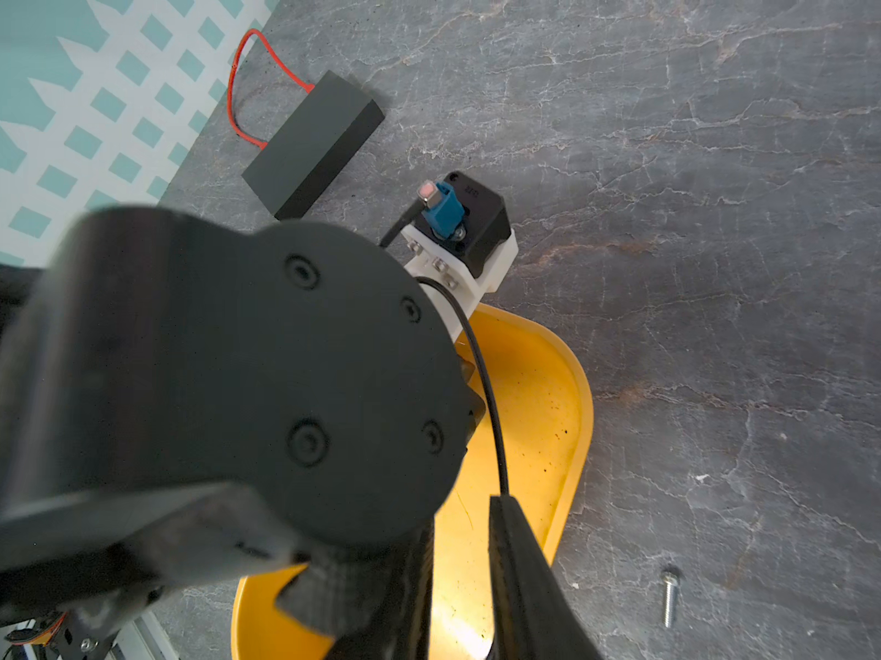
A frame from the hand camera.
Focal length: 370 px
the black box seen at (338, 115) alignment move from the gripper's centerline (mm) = left 138, up 93
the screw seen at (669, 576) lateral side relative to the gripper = right
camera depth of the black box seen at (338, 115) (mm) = 407
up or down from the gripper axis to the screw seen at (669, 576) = down
